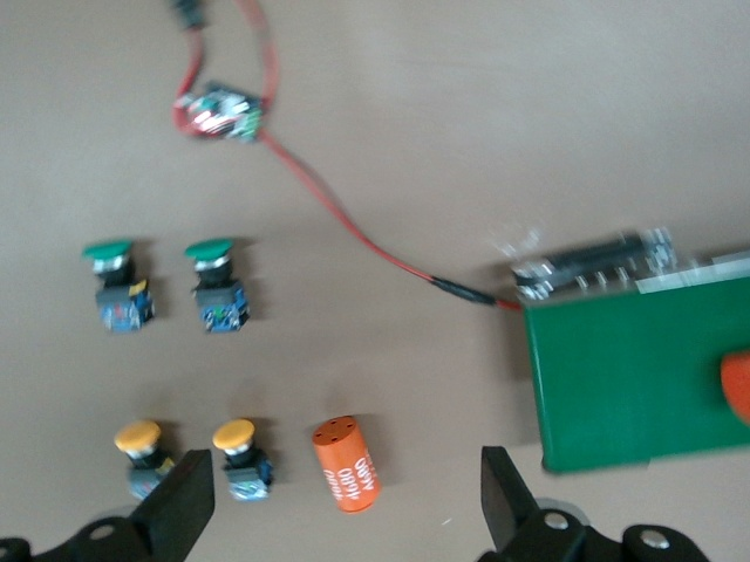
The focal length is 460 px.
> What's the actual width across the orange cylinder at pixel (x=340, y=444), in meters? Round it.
0.05 meters
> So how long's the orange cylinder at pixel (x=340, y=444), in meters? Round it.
0.09 meters
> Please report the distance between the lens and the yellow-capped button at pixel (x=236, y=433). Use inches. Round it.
17 inches
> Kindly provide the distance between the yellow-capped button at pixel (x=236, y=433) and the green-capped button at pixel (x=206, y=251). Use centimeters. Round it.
18 centimeters
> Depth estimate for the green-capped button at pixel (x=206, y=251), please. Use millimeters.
375 millimeters
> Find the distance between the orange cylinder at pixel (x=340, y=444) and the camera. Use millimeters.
412 millimeters
